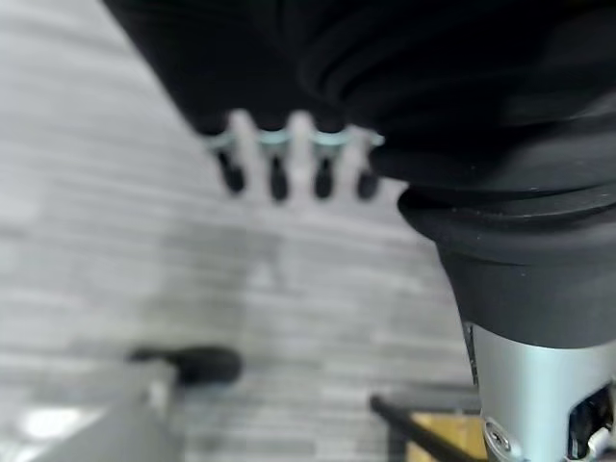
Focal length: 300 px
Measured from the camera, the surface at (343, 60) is 6.8 centimetres away.
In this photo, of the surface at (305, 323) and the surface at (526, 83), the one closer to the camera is the surface at (526, 83).
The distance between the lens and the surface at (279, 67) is 8.4 centimetres.
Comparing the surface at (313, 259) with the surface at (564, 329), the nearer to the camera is the surface at (564, 329).
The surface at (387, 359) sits 58.8 centimetres from the camera.
